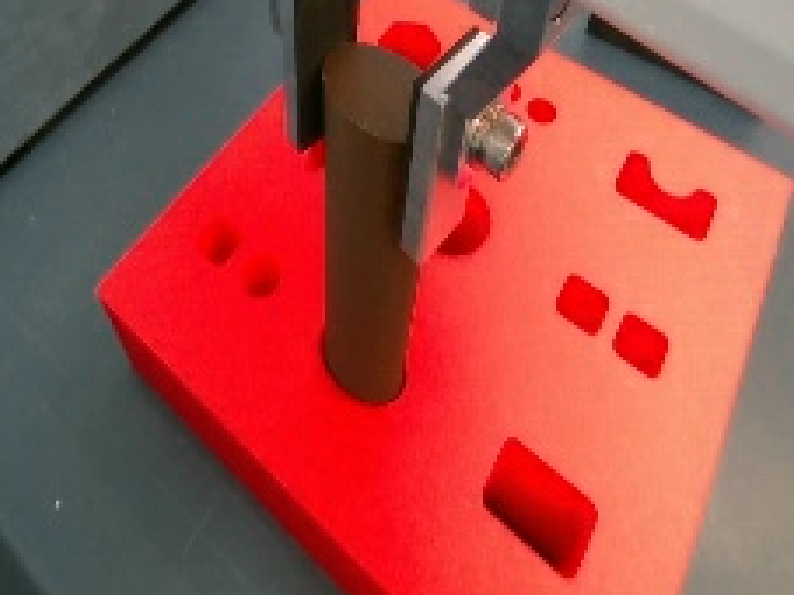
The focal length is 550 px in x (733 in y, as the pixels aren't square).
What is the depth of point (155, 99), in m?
0.365
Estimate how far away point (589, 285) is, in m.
0.230
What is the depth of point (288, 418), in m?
0.207
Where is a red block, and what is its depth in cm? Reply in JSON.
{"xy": [306, 407], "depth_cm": 20.9}
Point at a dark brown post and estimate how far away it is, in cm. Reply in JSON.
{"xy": [365, 215], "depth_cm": 15.4}
